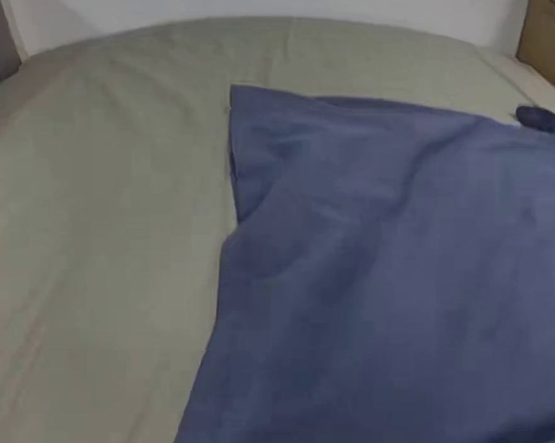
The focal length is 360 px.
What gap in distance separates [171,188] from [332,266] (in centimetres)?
15.5

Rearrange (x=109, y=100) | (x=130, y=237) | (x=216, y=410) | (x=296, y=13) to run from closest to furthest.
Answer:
1. (x=216, y=410)
2. (x=130, y=237)
3. (x=109, y=100)
4. (x=296, y=13)

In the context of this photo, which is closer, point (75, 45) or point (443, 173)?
point (443, 173)

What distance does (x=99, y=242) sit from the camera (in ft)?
0.83

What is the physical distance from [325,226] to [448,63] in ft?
2.23

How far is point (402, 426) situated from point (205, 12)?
1.05 meters

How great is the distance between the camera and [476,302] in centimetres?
23.1

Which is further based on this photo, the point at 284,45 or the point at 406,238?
the point at 284,45

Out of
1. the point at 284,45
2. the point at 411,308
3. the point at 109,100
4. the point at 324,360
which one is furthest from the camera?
the point at 284,45

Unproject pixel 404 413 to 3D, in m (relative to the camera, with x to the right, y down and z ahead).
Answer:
(0.072, 0.098, 0.168)

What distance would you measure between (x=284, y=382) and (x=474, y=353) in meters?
0.12

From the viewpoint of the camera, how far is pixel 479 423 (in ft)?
0.54

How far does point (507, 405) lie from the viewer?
17.1 cm

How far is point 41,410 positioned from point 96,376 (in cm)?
4.0

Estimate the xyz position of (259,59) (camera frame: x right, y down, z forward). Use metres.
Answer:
(-0.021, -0.279, 0.589)

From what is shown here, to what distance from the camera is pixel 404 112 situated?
1.440 feet

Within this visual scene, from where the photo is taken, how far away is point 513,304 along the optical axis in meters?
0.23

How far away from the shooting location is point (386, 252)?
25.7 cm

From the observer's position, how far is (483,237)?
11.10 inches

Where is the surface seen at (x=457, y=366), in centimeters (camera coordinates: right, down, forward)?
(11.3, 8.0, 19.1)

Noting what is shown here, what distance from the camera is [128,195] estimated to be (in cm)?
29.7

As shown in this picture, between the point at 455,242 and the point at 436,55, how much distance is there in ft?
2.23
